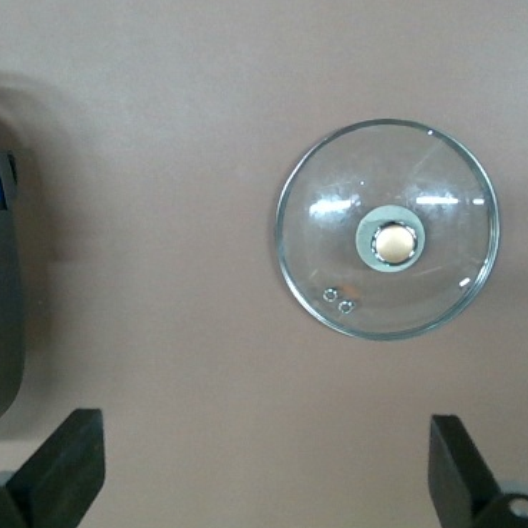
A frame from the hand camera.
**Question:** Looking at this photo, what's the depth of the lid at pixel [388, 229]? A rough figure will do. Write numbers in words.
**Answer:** fifty-four centimetres

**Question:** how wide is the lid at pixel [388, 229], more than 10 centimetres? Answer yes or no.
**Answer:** yes

